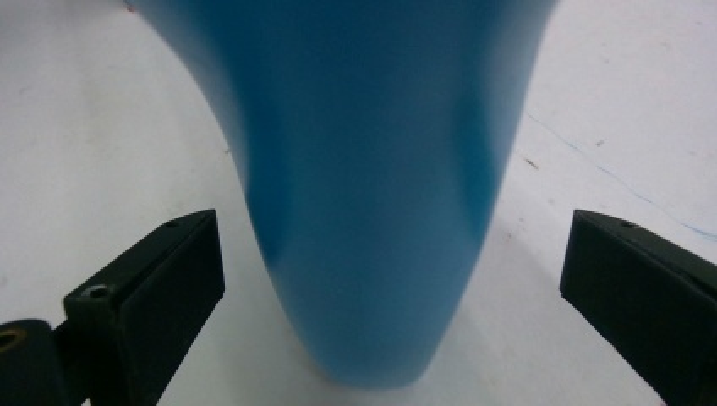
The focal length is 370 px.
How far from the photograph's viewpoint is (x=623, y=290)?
78 mm

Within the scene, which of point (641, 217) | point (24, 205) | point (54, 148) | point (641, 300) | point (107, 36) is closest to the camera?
point (641, 300)

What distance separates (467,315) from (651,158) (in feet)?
0.42

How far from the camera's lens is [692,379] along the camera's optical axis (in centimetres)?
6.3

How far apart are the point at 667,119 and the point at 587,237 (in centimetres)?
16.1

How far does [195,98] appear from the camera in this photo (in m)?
0.22

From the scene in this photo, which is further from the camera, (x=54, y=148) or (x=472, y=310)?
(x=54, y=148)

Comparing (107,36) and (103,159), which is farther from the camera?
(107,36)

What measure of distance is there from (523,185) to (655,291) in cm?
11.0

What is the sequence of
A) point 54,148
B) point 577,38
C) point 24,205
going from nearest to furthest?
point 24,205, point 54,148, point 577,38

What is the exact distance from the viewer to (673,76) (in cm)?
21.1

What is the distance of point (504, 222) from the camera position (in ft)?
0.54

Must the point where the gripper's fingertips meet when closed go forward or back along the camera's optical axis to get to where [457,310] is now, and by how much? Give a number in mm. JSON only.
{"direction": "forward", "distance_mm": 30}

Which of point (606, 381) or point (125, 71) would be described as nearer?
point (606, 381)

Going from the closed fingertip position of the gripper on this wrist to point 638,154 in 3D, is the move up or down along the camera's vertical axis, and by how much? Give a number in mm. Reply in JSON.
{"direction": "up", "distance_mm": 30}

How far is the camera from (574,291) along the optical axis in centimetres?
9.3

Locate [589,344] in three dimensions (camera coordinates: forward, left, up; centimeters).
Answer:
(13.3, -8.5, -5.2)

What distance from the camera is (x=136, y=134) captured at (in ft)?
0.69

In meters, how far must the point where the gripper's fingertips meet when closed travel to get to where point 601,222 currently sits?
0.06

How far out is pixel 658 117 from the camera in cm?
19.4

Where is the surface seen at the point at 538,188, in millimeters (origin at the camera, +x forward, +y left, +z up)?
(173, -85, 7)

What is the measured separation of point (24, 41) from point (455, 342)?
360 mm

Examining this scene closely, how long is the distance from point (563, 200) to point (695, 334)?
0.12 m

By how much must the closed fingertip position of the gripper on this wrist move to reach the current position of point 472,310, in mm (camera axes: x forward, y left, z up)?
(30, -36, -35)

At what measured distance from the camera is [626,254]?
7.6cm

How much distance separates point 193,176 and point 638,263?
0.18 m

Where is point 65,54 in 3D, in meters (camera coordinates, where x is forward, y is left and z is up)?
(0.260, 0.209, 0.105)
